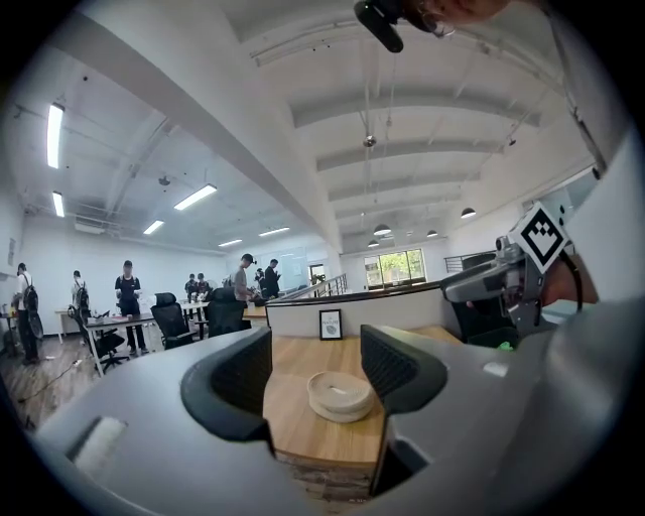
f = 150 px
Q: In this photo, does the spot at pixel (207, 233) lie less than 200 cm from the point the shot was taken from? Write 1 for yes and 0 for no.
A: 0
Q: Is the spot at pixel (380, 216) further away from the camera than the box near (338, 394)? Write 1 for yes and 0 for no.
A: 1
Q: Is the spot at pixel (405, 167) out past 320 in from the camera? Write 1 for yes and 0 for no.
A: 0
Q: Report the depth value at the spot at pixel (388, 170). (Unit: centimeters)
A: Approximately 394.1 cm.
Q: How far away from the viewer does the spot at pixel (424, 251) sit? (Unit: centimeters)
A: Somewhere near 571.7 cm.
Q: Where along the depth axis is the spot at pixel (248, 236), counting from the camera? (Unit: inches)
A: Close to 247.1 in.
